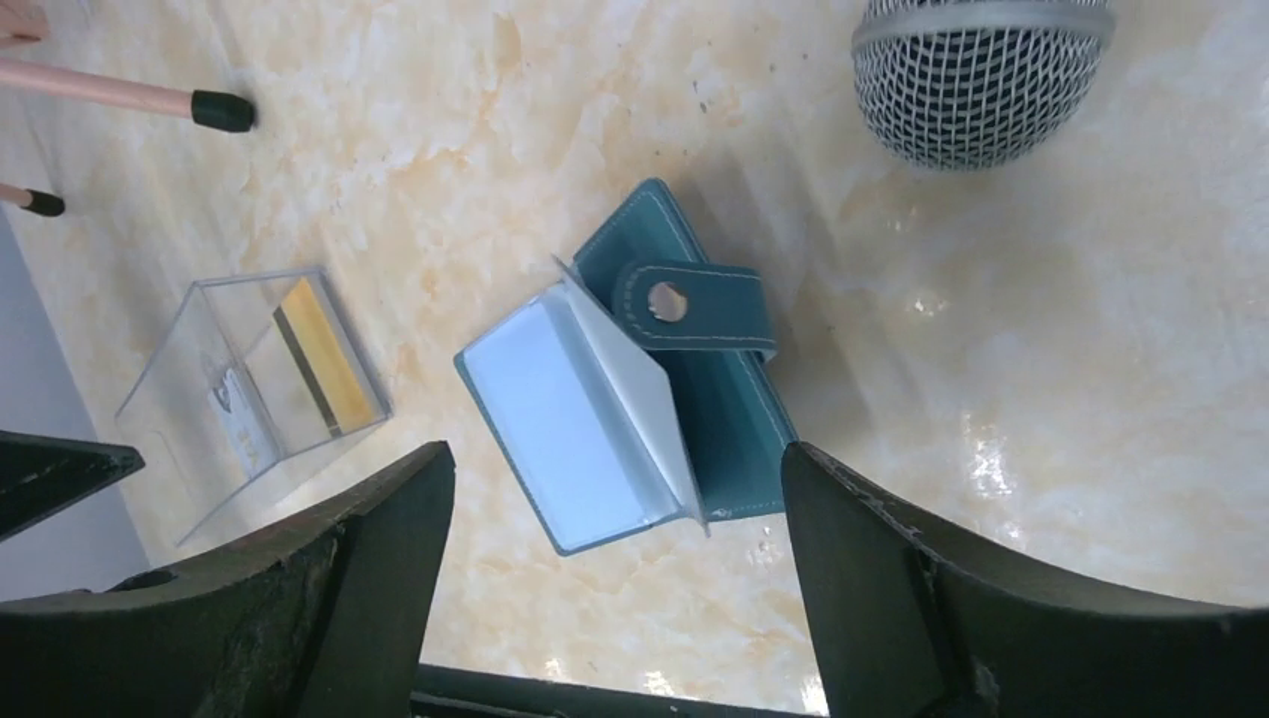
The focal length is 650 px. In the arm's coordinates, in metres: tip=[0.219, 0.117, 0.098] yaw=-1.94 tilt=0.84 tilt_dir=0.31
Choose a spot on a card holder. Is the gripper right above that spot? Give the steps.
Card holder: at (668, 317)
Going straight down, the gripper lands at: (713, 402)
Gap right in the picture ≈ -0.002 m
Gap up in the picture ≈ 0.027 m
Picture right, in the arm's axes = (cos(yaw), sin(yaw)) = (cos(-1.94), sin(-1.94)) = (-0.361, -0.933)
Picture up, in the arm's axes = (-sin(yaw), cos(yaw)) = (0.933, -0.361)
Move = gap right × picture right + gap up × picture up = -0.002 × (-0.361, -0.933) + 0.027 × (0.933, -0.361) = (0.026, -0.008) m
New position = tip + move = (0.219, 0.117) + (0.026, -0.008) = (0.245, 0.109) m
Length of the move = √(0.026² + (-0.008)²) = 0.027 m
Lined up (within 0.02 m)? 0.027 ≥ 0.02, so no
